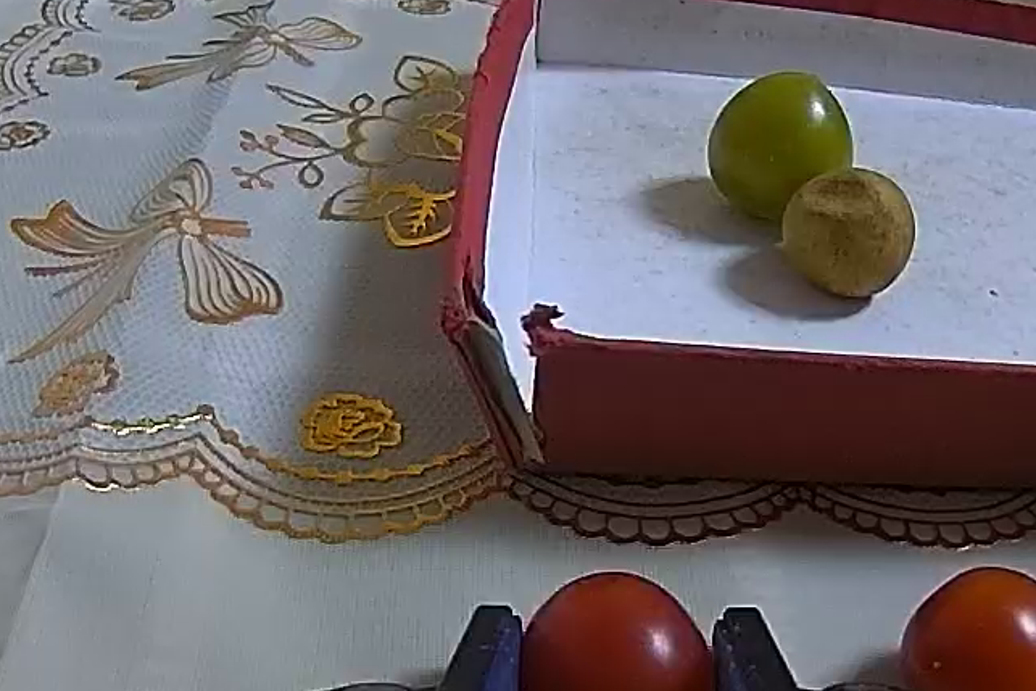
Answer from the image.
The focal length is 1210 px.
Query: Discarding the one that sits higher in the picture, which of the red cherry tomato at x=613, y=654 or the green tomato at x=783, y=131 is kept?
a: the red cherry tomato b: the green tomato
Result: a
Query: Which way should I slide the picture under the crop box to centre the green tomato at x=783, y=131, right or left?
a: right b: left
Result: b
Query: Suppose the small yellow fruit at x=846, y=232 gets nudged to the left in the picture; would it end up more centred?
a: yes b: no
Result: a
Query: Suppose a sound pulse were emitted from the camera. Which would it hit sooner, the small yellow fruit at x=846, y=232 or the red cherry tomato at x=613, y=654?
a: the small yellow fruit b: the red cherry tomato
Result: b
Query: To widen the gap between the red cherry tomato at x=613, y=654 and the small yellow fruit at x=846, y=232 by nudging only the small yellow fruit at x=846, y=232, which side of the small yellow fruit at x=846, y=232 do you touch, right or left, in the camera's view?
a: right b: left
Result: b
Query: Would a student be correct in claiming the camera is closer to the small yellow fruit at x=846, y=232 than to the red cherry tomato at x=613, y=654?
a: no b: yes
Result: a
